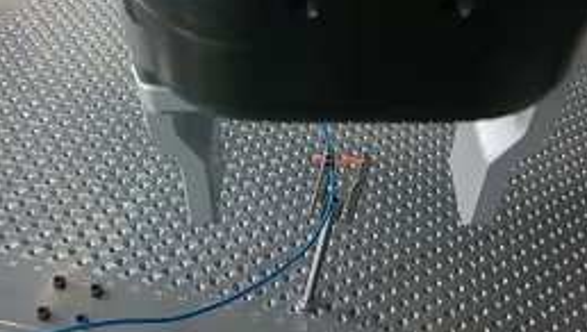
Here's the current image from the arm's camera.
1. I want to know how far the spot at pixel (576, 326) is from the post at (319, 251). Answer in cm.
24.6cm
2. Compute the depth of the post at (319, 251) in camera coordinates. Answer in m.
0.525m
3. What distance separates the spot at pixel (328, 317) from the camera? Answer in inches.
22.2in
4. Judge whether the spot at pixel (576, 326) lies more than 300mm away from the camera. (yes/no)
Yes
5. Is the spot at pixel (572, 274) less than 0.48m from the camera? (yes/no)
No
